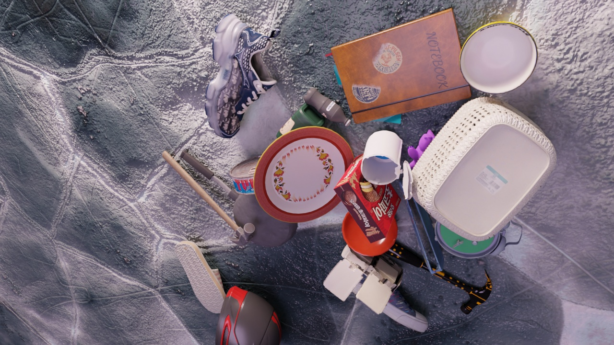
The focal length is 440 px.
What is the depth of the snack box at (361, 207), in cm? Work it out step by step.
Opposite edges: (348, 167), (389, 228)
Real span across the line of sight ≈ 15.2 cm
Span in pixels = sqrt((389 - 348)^2 + (228 - 167)^2) = 73 px
Depth = focal length * real span / span in pixels = 440 * 15.2 / 73 = 91.6 cm
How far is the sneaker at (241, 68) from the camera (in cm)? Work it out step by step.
Opposite edges: (236, 16), (219, 136)
Real span across the line of sight ≈ 26.0 cm
Span in pixels = sqrt((236 - 219)^2 + (136 - 16)^2) = 121 px
Depth = focal length * real span / span in pixels = 440 * 26.0 / 121 = 94.5 cm
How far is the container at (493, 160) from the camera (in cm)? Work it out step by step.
Opposite edges: (525, 115), (435, 220)
Real span across the line of sight ≈ 24.1 cm
Span in pixels = sqrt((525 - 435)^2 + (220 - 115)^2) = 138 px
Depth = focal length * real span / span in pixels = 440 * 24.1 / 138 = 76.8 cm
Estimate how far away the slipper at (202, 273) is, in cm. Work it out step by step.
Opposite edges: (186, 240), (220, 312)
Real span across the line of sight ≈ 23.5 cm
Span in pixels = sqrt((220 - 186)^2 + (312 - 240)^2) = 80 px
Depth = focal length * real span / span in pixels = 440 * 23.5 / 80 = 129.2 cm
